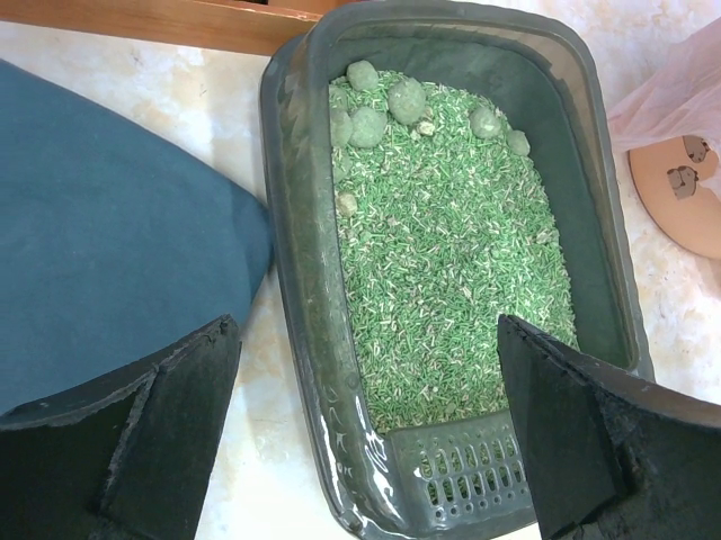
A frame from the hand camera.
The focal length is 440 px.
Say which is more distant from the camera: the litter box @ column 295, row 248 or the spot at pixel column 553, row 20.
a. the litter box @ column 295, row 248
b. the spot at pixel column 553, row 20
b
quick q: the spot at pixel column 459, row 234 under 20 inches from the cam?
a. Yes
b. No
a
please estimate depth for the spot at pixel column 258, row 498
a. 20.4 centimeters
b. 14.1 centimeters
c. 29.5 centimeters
c
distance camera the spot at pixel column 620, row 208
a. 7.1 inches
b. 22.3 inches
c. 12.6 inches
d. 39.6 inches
c
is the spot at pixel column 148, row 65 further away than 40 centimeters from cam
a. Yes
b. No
b
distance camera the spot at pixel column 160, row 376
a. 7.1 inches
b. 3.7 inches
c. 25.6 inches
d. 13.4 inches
b
